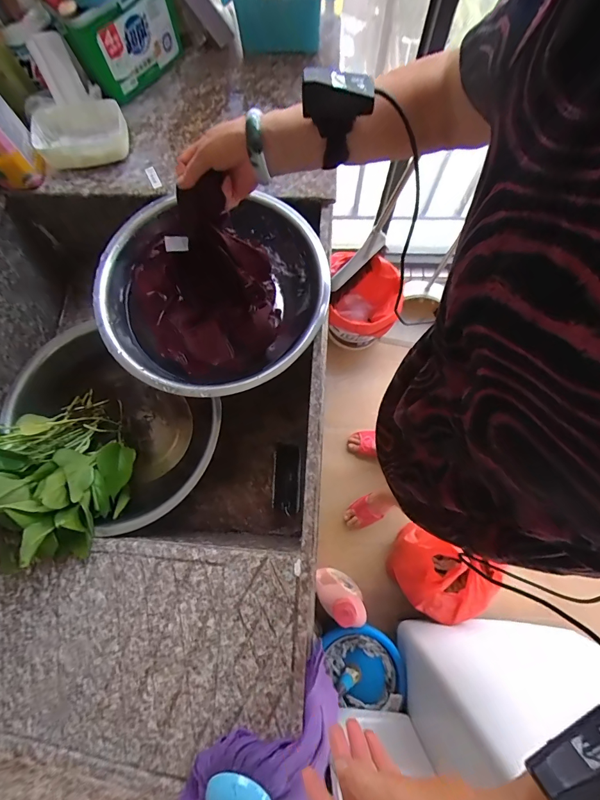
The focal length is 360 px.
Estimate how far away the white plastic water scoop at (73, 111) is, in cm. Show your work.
Endpoints: (56, 31), (56, 170)
Actual size ≈ 23.0 cm
Size in the image = 170 - 31 = 139 px
Distance = focal length * actual size / size in the image = 360 * 23.0 / 139 = 59.6 cm
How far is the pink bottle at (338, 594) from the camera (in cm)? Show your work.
Endpoints: (321, 568), (360, 627)
Actual size ≈ 20.5 cm
Size in the image = sqrt((360 - 321)^2 + (627 - 568)^2) = 71 px
Distance = focal length * actual size / size in the image = 360 * 20.5 / 71 = 103.9 cm
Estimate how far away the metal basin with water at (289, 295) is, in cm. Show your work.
Endpoints: (93, 293), (330, 293)
Actual size ≈ 39.0 cm
Size in the image = 330 - 93 = 237 px
Distance = focal length * actual size / size in the image = 360 * 39.0 / 237 = 59.2 cm
